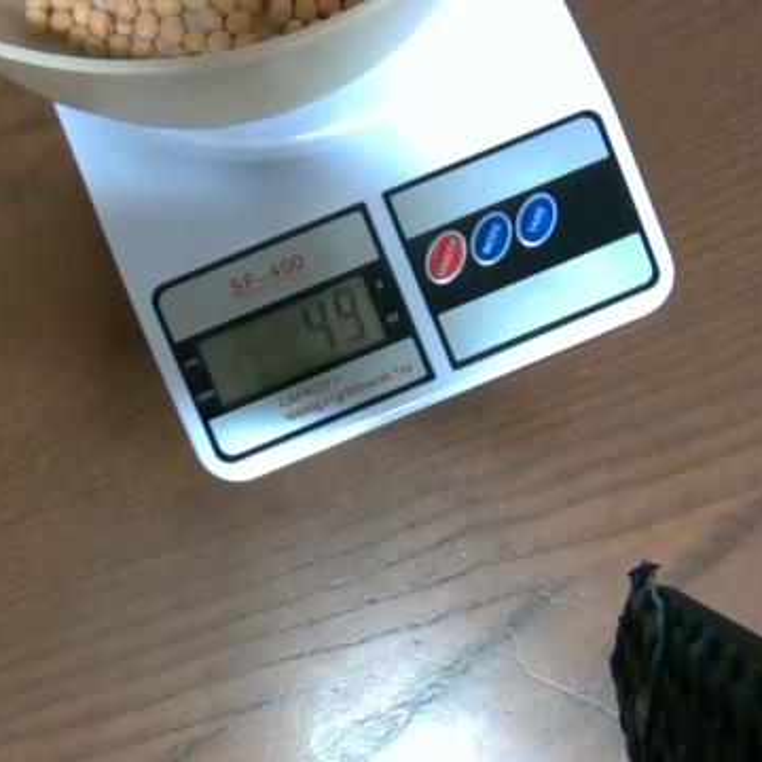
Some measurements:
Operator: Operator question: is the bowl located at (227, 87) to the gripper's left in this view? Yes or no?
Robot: Yes.
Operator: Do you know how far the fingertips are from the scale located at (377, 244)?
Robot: 12.9 centimeters.
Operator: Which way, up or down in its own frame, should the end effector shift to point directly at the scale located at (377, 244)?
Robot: Up.
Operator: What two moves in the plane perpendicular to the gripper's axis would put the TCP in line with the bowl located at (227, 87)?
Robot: Left: 1.3 centimeters, up: 6.5 centimeters.
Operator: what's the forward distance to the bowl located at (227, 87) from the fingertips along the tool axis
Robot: 7.0 centimeters.
